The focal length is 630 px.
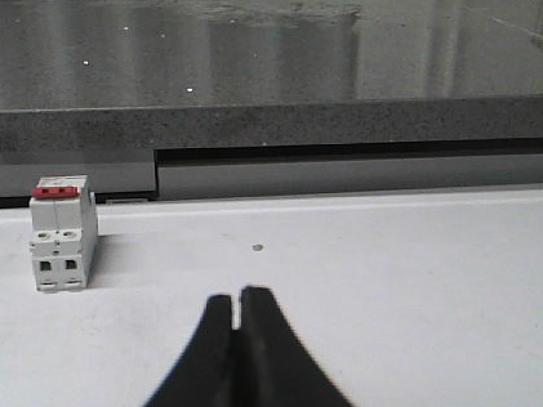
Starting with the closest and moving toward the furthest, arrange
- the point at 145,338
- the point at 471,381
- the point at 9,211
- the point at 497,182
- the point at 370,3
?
the point at 471,381
the point at 145,338
the point at 9,211
the point at 497,182
the point at 370,3

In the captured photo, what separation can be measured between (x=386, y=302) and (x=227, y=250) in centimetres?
13.3

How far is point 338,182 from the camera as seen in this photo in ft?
2.025

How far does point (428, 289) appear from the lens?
476mm

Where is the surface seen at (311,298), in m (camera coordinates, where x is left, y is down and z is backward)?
(-0.028, 0.068, -0.462)

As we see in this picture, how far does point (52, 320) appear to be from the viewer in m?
0.433

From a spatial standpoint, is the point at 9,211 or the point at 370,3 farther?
the point at 370,3

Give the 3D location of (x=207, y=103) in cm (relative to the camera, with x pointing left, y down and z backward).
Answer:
(5.6, -8.7, -54.9)

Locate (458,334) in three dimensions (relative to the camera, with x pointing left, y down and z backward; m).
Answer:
(-0.121, 0.085, -0.430)

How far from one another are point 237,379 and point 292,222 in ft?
1.561

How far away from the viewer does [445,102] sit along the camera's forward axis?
0.568 metres

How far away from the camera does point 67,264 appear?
45.3cm

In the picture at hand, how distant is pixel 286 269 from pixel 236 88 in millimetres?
193

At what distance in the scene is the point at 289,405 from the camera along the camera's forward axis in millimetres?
78

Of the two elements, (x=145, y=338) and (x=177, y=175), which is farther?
(x=177, y=175)

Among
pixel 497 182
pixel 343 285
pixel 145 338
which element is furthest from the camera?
pixel 497 182

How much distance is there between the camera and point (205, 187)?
60.3 cm

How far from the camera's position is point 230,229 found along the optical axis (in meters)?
0.548

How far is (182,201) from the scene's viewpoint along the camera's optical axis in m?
0.596

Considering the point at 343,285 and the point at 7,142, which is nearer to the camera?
the point at 343,285

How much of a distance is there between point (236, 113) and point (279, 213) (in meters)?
0.099

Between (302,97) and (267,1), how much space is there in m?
0.493
